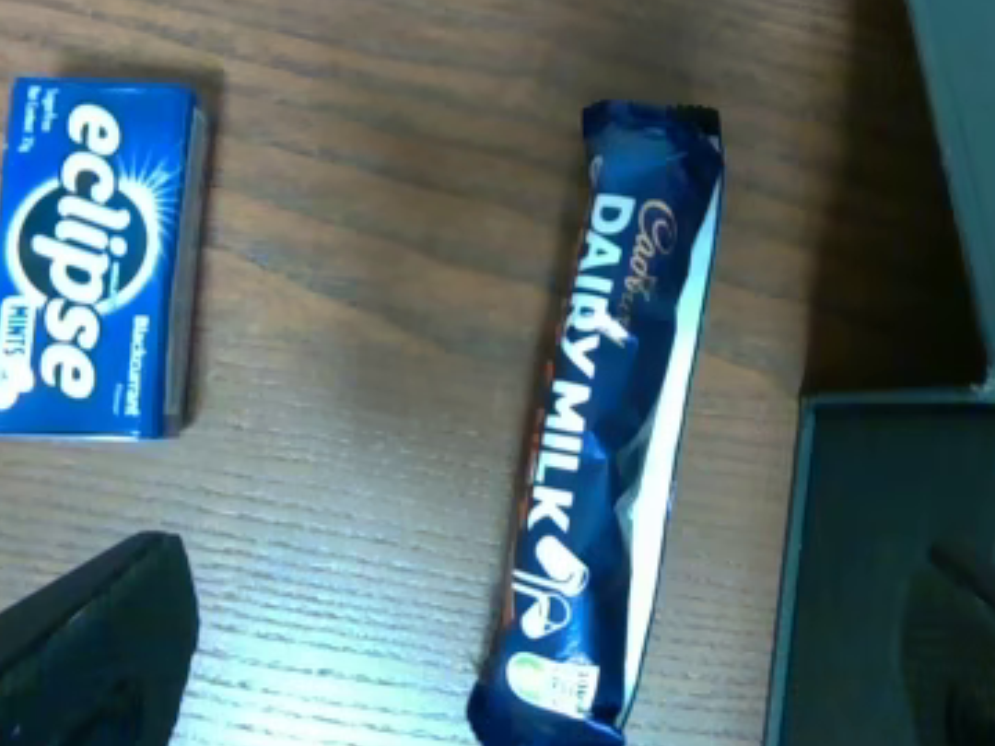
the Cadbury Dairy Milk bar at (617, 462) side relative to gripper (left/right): right
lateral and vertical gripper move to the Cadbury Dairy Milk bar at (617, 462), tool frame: right: 0.017 metres, down: 0.049 metres
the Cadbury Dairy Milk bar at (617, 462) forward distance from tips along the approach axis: 0.082 metres
